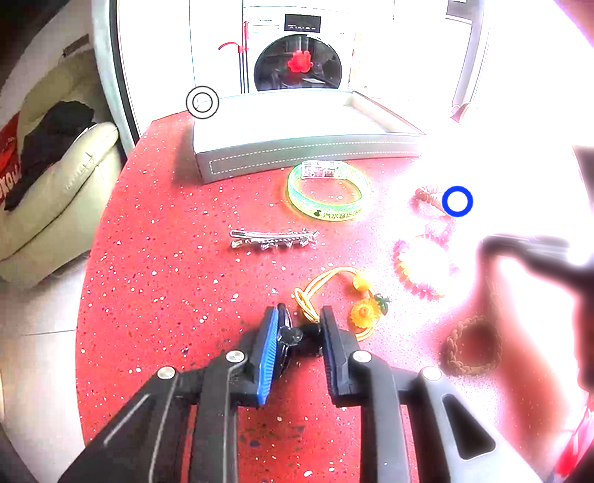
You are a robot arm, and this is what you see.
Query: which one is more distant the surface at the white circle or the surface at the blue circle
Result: surface at the white circle
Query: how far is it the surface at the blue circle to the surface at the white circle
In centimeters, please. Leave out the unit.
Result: 39.3
